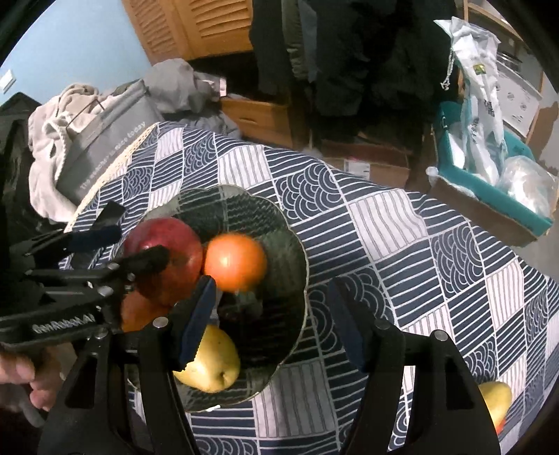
Someone directly in front of the camera, looking back at it, wants to face the red apple at (173, 285). Should they turn left or right?
A) right
B) left
Answer: A)
Looking at this photo's reflection in a mirror, which side of the picture is the red apple at (173, 285) on, left or right?
A) left
B) right
Answer: B)
